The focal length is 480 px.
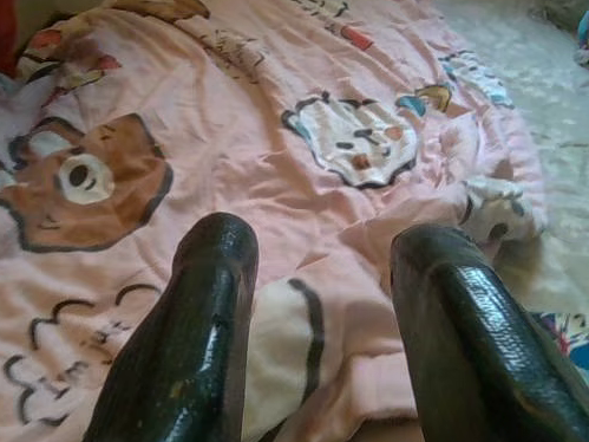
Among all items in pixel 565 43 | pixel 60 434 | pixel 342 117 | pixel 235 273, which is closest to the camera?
pixel 235 273

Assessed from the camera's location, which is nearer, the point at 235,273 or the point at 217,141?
the point at 235,273

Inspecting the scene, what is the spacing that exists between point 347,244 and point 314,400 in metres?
0.134

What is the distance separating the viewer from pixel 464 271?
0.074m

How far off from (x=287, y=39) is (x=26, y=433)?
0.693m

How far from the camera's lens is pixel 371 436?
11.48 inches

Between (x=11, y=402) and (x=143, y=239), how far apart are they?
0.168 meters

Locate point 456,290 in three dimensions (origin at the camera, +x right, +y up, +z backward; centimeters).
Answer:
(2.4, -1.0, -7.1)

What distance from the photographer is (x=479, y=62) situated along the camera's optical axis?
0.900 m

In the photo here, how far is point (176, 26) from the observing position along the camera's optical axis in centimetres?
74.2

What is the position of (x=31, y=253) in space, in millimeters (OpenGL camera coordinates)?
(-210, -26, -377)

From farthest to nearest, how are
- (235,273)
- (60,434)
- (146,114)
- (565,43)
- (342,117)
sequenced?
(565,43)
(342,117)
(146,114)
(60,434)
(235,273)

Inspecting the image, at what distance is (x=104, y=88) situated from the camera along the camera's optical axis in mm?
572

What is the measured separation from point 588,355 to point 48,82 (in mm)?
682

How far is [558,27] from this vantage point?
1196 mm

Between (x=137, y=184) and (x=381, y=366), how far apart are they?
0.970 ft

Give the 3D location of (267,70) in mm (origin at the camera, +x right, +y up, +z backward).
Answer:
(-38, 210, -667)

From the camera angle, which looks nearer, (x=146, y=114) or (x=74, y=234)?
(x=74, y=234)

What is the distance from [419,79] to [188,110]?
1.339ft

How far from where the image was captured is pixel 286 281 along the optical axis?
12.18 inches

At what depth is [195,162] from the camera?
20.02 inches

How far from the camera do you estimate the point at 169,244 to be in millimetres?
423

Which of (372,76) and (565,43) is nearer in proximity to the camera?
(372,76)
